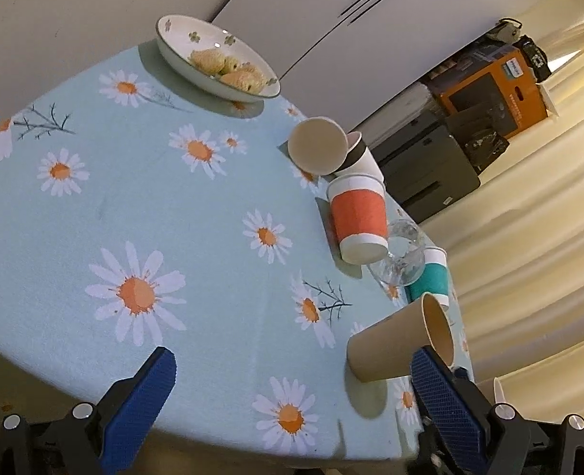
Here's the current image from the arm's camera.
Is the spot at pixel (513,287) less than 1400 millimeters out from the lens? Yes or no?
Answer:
yes
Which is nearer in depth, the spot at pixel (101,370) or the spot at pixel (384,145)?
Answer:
spot at pixel (101,370)
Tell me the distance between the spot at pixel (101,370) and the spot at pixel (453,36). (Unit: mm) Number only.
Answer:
1814
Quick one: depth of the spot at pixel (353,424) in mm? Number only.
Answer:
218
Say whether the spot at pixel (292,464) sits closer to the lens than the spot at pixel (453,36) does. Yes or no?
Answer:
yes
